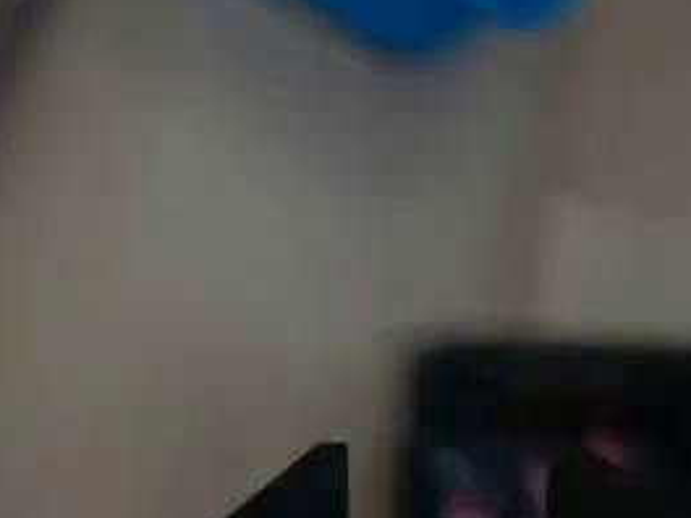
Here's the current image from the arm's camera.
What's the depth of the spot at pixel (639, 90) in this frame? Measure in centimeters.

21.3

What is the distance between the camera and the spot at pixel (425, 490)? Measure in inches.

6.8

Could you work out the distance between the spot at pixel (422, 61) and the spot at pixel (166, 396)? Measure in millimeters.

96

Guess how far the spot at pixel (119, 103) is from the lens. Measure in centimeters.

18.7

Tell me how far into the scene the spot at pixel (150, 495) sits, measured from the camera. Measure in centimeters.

17.4

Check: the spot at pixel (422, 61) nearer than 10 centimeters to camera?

No.

